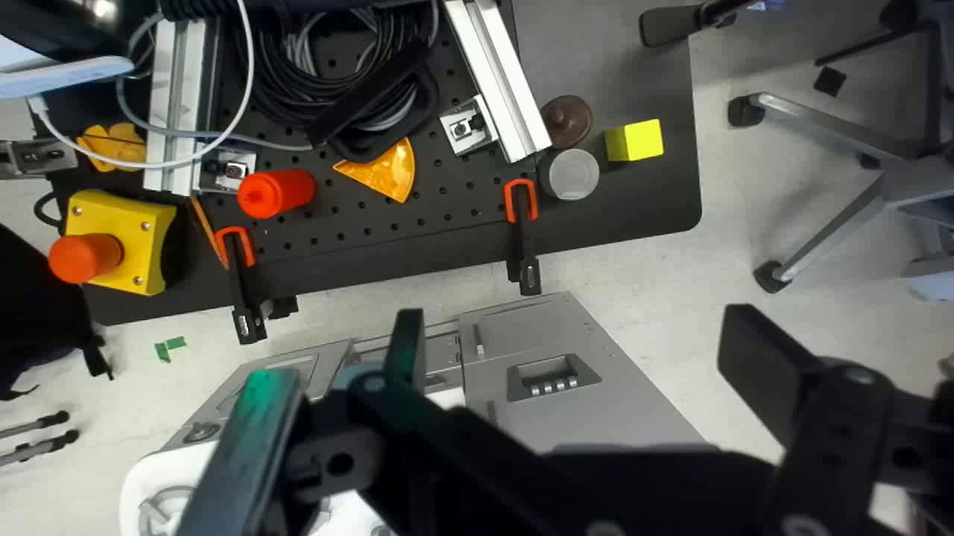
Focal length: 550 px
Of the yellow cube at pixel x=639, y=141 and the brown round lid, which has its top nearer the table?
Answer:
the brown round lid
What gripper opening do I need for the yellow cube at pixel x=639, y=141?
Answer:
32 mm
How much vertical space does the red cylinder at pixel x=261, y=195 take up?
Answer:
94 mm
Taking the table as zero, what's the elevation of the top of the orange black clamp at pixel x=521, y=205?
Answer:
44 mm
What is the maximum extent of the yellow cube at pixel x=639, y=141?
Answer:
50 mm
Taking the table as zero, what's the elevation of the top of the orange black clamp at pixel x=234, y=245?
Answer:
42 mm
